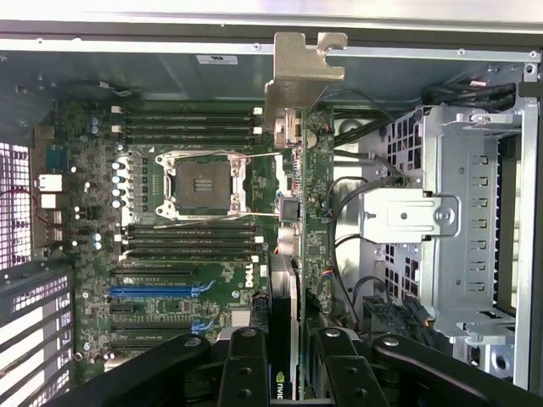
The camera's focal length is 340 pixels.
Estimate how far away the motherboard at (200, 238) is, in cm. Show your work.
Real size ≈ 29.6 cm
Opposite edges: (48, 241), (325, 236)
Size in the image = √((325 - 48)² + (241 - 236)²) = 277 px
Distance from the camera = focal length · real size / size in the image = 340 · 29.6 / 277 = 36.3 cm
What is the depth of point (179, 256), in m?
0.364
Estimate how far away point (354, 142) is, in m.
0.387
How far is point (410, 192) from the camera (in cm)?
29.3
